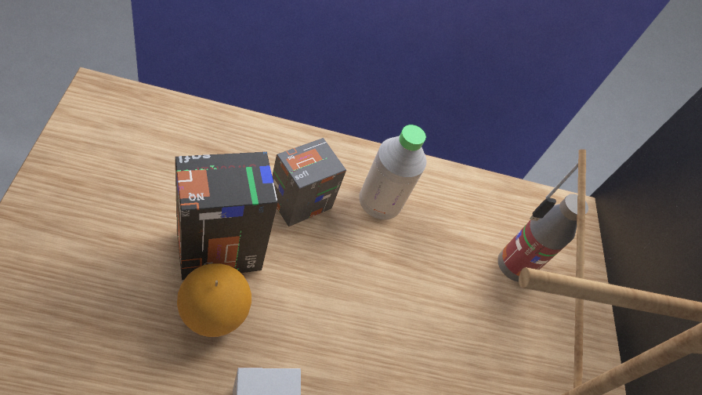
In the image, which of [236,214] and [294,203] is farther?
[294,203]

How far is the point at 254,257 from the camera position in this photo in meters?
0.675

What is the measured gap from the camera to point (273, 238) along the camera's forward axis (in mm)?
739

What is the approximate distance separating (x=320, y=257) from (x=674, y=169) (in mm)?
474

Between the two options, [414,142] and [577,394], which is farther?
[414,142]

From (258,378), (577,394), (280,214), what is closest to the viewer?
(577,394)

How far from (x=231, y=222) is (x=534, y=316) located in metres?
0.429

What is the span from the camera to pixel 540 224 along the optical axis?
709 millimetres

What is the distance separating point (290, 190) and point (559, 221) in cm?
32.9

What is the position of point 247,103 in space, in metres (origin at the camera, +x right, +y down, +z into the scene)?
(-0.213, -0.192, 1.174)

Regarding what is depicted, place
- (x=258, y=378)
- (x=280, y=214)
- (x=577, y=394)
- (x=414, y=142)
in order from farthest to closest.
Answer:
(x=280, y=214)
(x=414, y=142)
(x=258, y=378)
(x=577, y=394)

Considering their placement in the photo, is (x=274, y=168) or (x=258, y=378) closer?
(x=258, y=378)

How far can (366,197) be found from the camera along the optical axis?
78.1 cm

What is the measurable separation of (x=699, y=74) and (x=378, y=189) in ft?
7.176

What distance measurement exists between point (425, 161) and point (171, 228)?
329 mm

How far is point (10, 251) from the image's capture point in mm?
651

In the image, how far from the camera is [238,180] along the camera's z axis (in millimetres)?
589

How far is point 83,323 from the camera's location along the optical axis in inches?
24.66

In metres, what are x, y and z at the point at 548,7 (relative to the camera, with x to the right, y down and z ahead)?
(0.315, -0.303, 0.912)

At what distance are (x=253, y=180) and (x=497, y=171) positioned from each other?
78.1cm

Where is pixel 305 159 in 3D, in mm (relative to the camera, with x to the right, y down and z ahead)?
(-57, -47, 707)

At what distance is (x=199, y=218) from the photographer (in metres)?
0.574

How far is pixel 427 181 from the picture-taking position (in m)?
0.854
